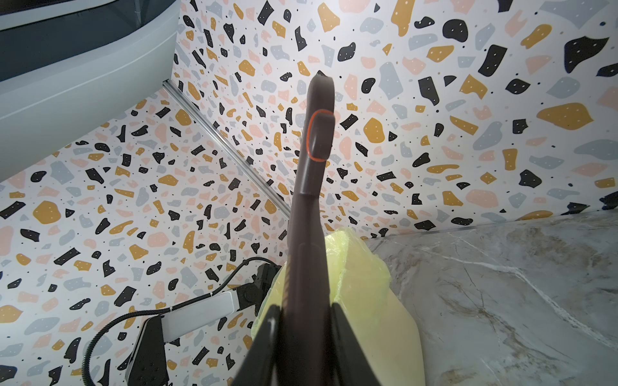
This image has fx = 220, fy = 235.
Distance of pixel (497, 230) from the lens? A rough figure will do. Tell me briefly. Pixel (497, 230) sits 20 inches from the camera.
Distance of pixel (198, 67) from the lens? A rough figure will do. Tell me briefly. Pixel (198, 67) sits 30 inches from the camera.
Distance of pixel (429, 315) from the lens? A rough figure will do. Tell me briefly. Pixel (429, 315) sits 19 inches from the camera.
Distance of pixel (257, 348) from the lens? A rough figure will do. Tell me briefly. Pixel (257, 348) sits 3 inches from the camera.
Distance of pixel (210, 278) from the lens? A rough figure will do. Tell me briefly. Pixel (210, 278) sits 32 inches from the camera.
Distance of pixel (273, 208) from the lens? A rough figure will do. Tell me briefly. Pixel (273, 208) sits 40 inches from the camera.
